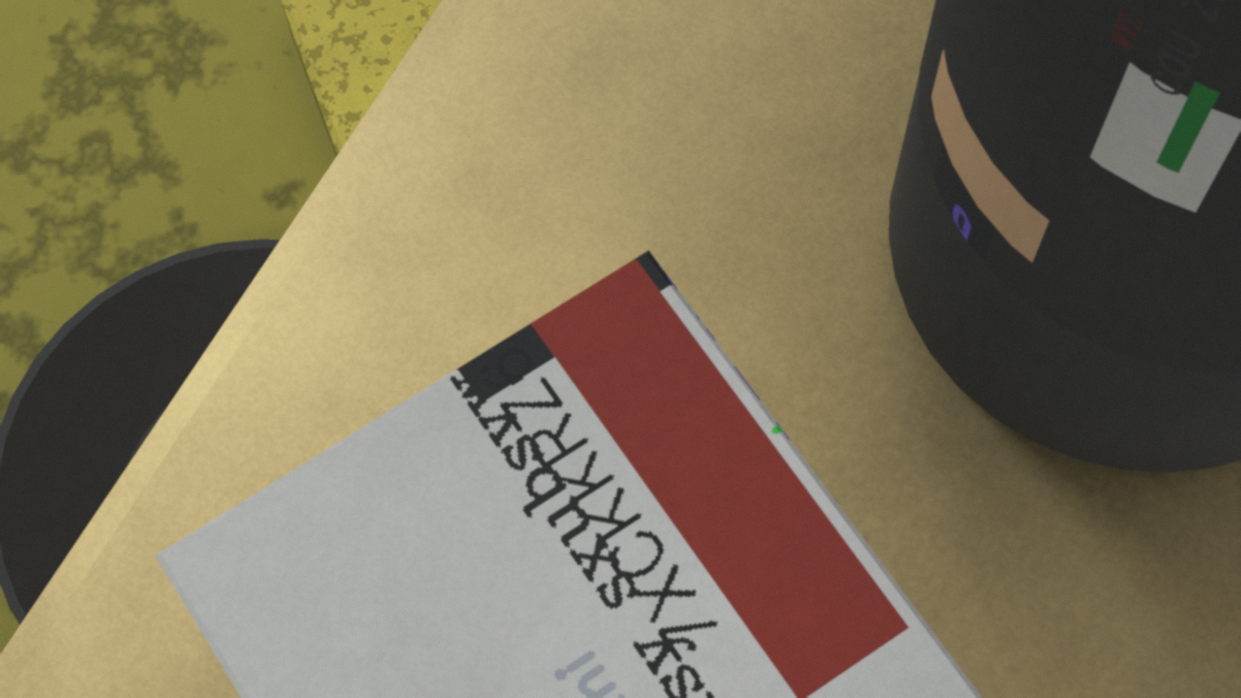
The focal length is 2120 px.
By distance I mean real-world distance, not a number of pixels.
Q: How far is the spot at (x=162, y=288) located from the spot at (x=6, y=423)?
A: 6.1 cm
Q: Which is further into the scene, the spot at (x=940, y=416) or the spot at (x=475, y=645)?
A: the spot at (x=940, y=416)
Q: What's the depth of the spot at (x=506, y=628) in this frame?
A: 26.9 cm
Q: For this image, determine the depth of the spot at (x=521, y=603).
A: 27.0 cm
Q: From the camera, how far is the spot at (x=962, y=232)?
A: 27.6 cm
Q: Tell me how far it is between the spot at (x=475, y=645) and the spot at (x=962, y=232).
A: 8.3 cm
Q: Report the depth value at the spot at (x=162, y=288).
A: 63.9 cm
